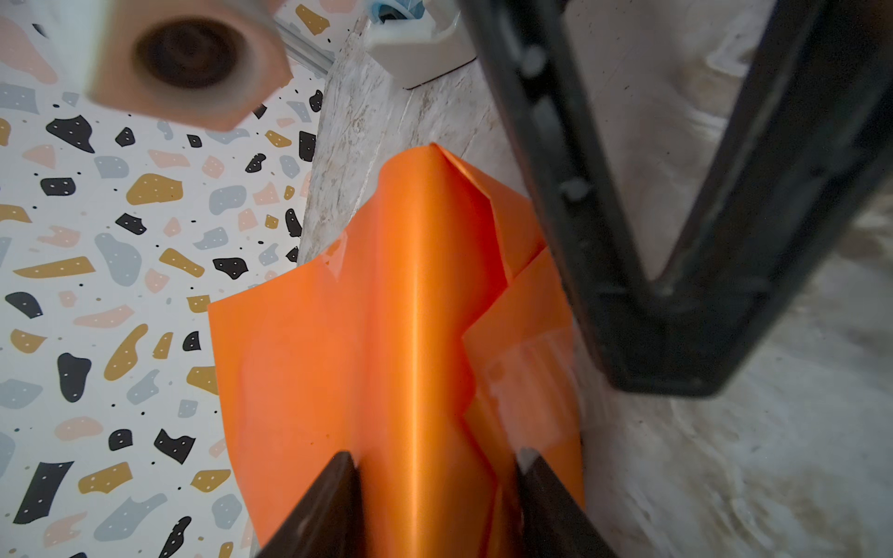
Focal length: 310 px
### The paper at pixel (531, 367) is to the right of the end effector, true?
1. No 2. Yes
2

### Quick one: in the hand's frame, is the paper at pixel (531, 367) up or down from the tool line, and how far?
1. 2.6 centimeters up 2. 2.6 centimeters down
1

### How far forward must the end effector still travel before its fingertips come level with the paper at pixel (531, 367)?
1.2 centimeters

